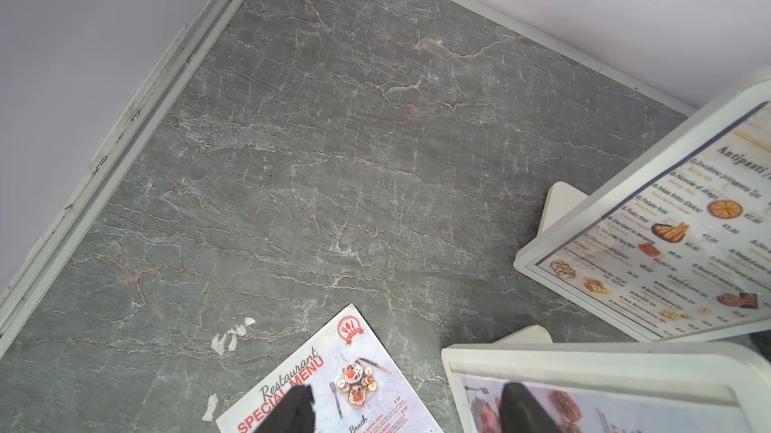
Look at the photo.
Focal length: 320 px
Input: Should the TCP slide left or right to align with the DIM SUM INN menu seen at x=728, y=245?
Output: Right.
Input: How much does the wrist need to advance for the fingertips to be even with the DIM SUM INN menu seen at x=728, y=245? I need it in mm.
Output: 121 mm.
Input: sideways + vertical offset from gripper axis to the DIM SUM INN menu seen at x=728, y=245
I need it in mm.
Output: 216 mm right / 22 mm down.
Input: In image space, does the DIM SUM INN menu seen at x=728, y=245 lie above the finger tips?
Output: Yes.
